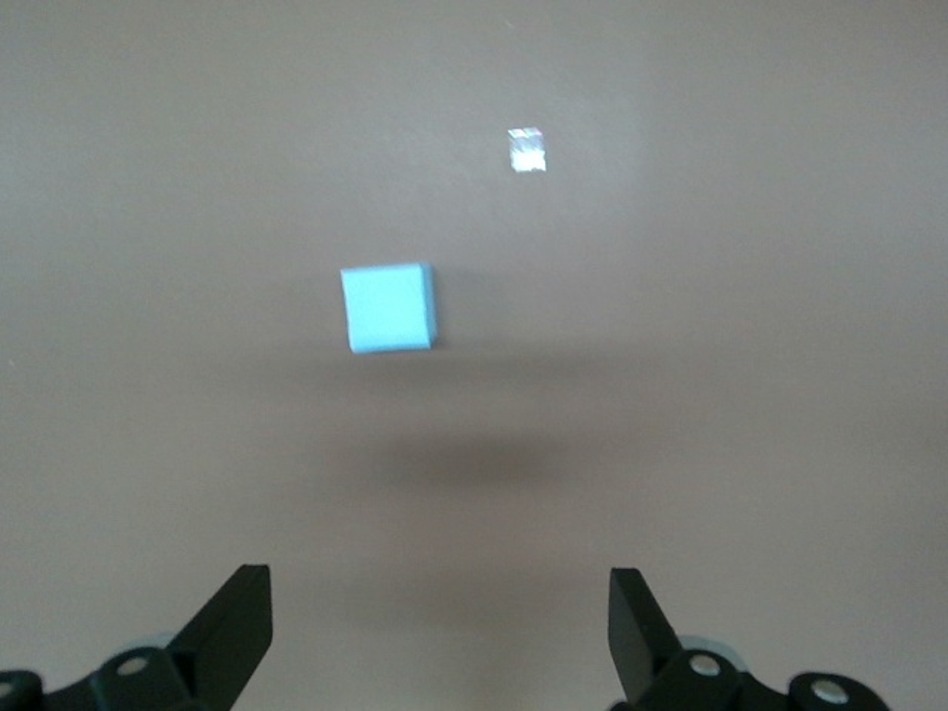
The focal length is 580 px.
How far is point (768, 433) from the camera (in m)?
0.503
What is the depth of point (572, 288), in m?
0.480
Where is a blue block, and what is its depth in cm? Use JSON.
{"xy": [390, 296], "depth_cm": 43.1}
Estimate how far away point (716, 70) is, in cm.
44.4
